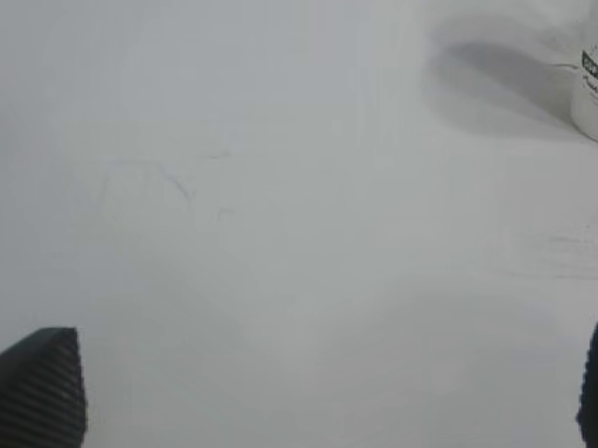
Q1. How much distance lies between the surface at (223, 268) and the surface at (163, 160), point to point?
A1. 9 centimeters.

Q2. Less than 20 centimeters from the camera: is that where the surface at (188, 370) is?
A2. No.

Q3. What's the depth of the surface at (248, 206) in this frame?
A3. 45 centimeters.

